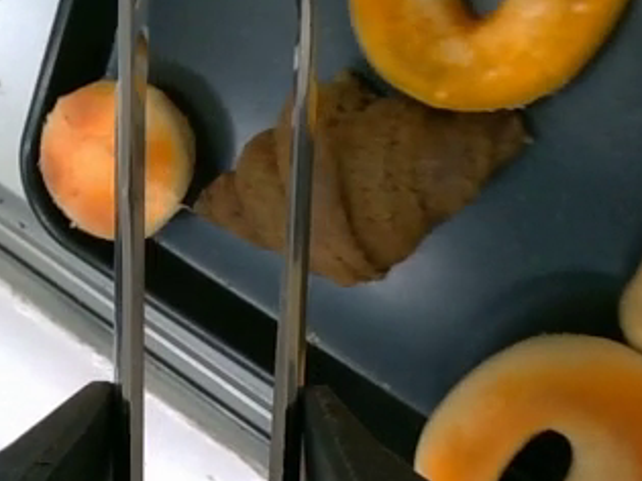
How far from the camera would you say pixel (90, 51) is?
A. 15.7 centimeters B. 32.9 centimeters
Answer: B. 32.9 centimeters
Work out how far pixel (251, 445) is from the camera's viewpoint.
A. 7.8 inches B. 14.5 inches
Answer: B. 14.5 inches
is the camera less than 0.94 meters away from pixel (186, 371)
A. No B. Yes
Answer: B. Yes
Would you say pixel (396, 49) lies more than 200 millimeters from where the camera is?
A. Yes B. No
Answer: A. Yes
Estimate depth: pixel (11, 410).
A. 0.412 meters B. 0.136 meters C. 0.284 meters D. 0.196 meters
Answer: A. 0.412 meters
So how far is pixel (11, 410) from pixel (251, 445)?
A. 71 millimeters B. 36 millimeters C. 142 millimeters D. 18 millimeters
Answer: C. 142 millimeters
